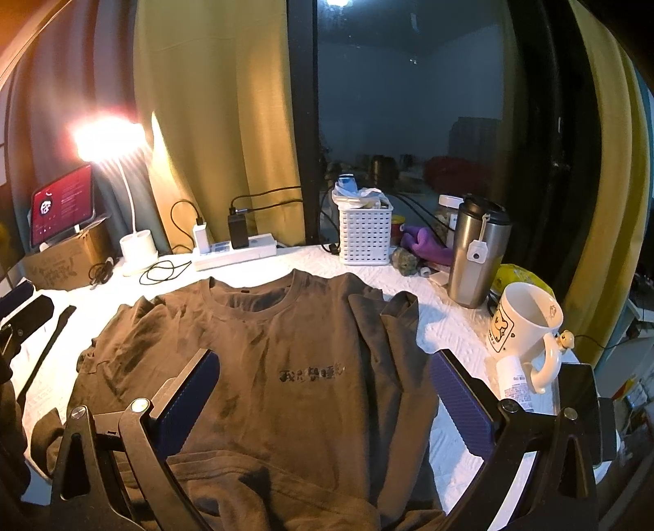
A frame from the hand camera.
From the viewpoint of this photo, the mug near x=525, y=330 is 217 mm away.
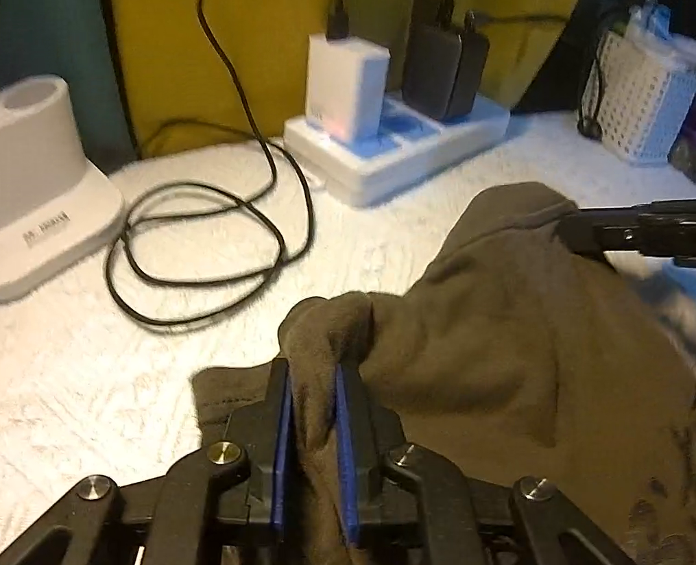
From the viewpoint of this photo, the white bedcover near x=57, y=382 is 140 mm away.
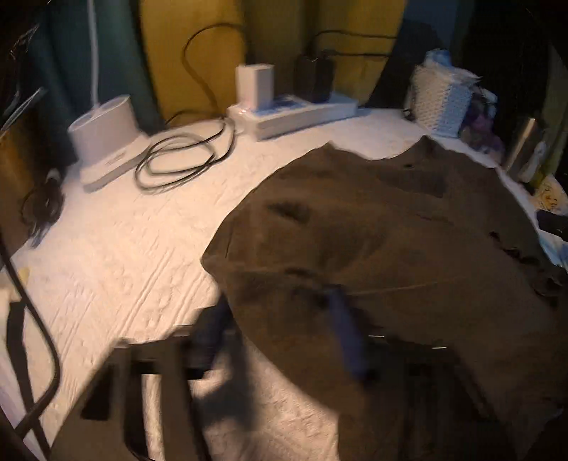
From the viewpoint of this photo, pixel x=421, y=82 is 260 mm away.
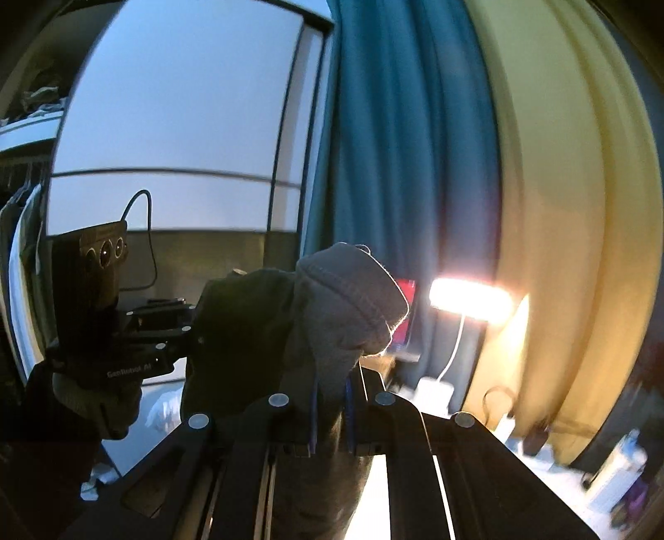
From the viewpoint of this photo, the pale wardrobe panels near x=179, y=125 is 410 mm away.
